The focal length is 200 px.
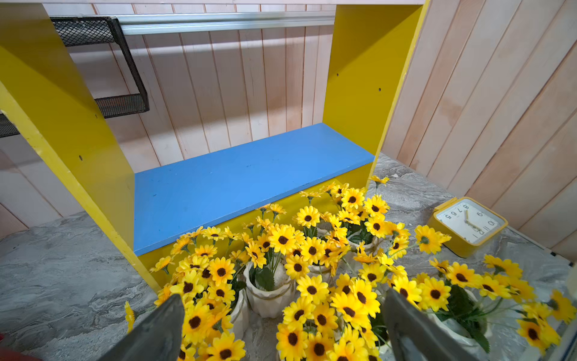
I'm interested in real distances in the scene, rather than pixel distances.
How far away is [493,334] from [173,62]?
80.9 cm

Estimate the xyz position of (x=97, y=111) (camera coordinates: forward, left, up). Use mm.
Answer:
(331, 305, 113)

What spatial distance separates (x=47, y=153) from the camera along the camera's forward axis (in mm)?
185

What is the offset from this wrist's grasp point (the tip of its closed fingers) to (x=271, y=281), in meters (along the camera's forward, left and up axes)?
(0.224, 0.019, -0.092)

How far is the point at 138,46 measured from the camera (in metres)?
0.437

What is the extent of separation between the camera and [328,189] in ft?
1.210

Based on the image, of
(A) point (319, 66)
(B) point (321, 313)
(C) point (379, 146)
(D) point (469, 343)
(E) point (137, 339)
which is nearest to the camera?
(E) point (137, 339)

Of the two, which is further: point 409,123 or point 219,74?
point 409,123

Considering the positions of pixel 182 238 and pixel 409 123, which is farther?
pixel 409 123

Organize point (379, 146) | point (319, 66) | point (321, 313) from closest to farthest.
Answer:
point (321, 313) < point (379, 146) < point (319, 66)

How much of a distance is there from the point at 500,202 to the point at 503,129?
187 millimetres

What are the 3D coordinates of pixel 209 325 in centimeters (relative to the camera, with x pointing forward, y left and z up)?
(21.5, 7.9, -14.1)

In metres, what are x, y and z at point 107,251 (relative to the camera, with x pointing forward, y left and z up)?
(0.449, 0.392, -0.140)

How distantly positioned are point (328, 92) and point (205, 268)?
1.564ft

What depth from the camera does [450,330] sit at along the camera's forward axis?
0.296 metres

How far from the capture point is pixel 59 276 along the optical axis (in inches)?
16.18

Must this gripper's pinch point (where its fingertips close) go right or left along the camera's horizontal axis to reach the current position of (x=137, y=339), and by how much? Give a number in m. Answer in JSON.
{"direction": "left", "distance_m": 0.046}

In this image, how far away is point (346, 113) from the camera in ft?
1.634

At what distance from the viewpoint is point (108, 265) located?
42.7 cm

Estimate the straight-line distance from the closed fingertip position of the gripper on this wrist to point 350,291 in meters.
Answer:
0.155

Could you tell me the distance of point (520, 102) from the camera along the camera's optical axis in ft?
1.551

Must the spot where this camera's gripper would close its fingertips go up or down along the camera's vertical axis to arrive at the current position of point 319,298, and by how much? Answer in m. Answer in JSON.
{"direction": "down", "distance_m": 0.068}

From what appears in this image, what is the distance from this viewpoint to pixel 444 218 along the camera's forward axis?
468 mm

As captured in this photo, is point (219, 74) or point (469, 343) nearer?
point (469, 343)

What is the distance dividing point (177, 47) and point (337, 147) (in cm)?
43.5

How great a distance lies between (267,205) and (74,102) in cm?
29.8

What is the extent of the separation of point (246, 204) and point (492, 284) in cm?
34.9
